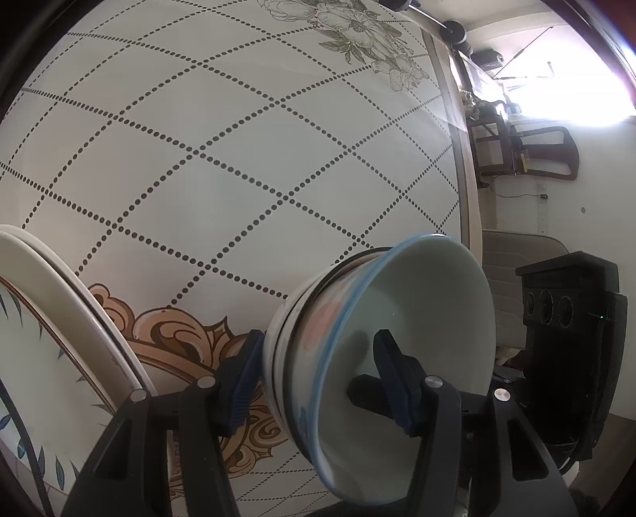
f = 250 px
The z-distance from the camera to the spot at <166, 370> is 12 centimetres.
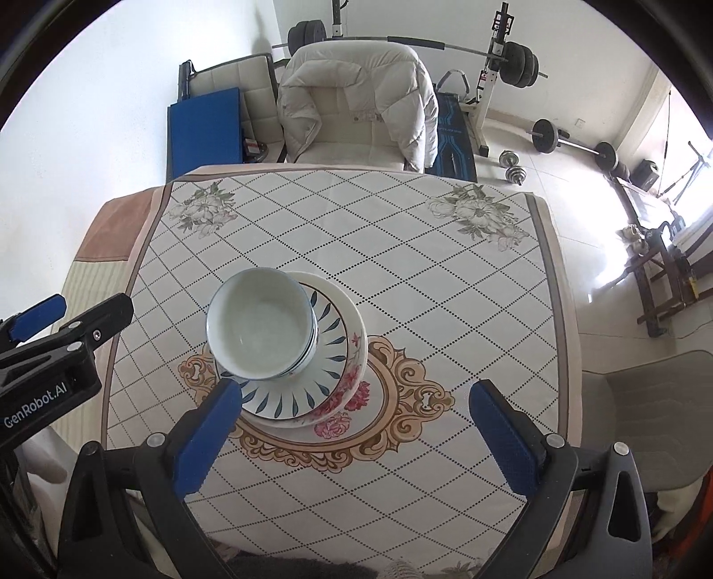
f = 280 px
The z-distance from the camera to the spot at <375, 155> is 91 centimetres.
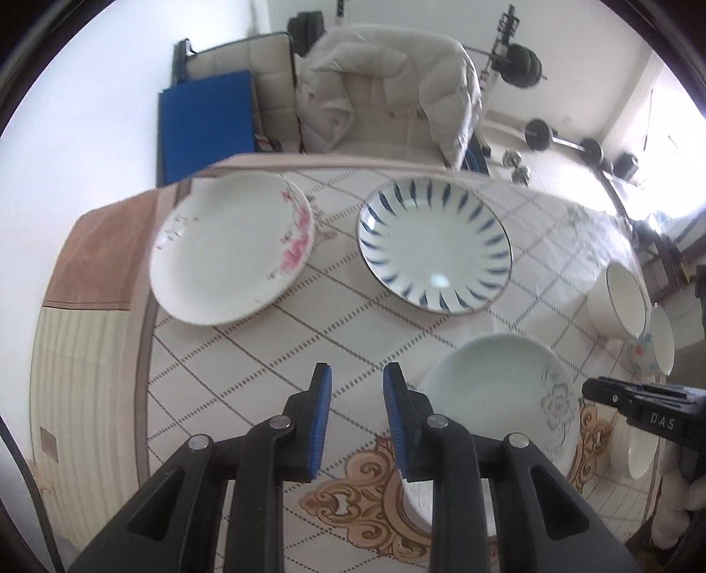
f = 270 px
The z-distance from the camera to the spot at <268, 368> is 26 centimetres.
